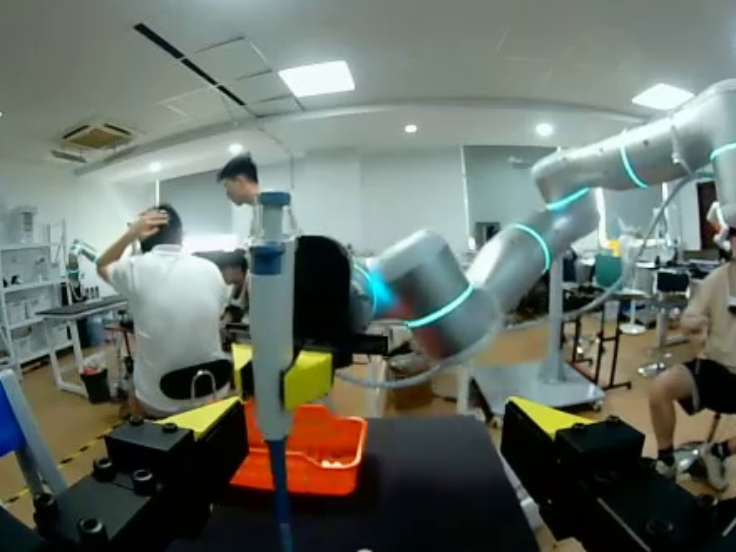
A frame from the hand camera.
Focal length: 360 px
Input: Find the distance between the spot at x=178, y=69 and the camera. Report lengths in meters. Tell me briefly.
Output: Along the camera's viewing axis, the spot at x=178, y=69 is 2.20 m out.
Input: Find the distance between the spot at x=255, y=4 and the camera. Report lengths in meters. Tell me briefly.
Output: Along the camera's viewing axis, the spot at x=255, y=4 is 1.62 m out.
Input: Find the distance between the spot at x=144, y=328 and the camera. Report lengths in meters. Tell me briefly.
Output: Along the camera's viewing axis, the spot at x=144, y=328 is 1.10 m out.
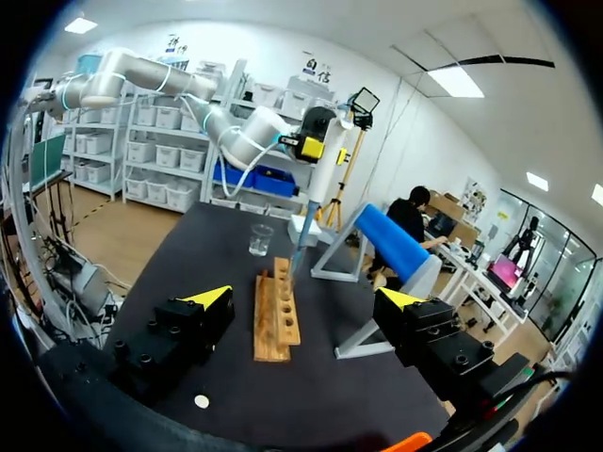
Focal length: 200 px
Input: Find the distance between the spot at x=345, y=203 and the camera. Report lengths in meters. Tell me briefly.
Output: Along the camera's viewing axis, the spot at x=345, y=203 is 2.81 m out.
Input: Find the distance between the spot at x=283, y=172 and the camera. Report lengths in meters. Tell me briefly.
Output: Along the camera's viewing axis, the spot at x=283, y=172 is 2.44 m out.
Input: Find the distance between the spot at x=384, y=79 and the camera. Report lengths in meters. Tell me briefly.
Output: Along the camera's viewing axis, the spot at x=384, y=79 is 2.12 m out.
